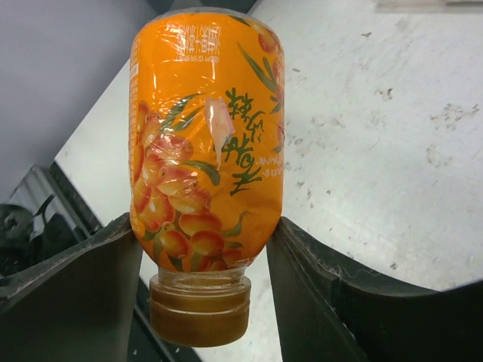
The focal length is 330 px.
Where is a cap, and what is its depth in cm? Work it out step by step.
Pixel: (198, 313)
Opposite edges: (150, 310), (248, 311)
Apparent size = √((248 - 150)² + (311 - 310)²) = 98 px
Actual size ≈ 3.4 cm
Depth = focal length · actual size / apparent size = 330 · 3.4 / 98 = 11.4 cm
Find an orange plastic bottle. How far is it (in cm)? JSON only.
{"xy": [207, 65], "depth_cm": 10.6}
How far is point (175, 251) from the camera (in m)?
0.108
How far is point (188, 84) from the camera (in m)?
0.105
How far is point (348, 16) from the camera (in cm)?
42.8
